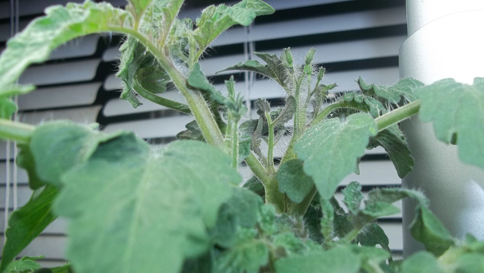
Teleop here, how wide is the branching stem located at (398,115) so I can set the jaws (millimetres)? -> About 6 millimetres
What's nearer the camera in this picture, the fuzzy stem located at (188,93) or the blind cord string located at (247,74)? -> The fuzzy stem
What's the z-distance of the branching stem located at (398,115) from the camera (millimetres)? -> About 204 millimetres
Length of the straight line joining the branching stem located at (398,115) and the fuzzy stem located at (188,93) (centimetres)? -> About 10.5 centimetres
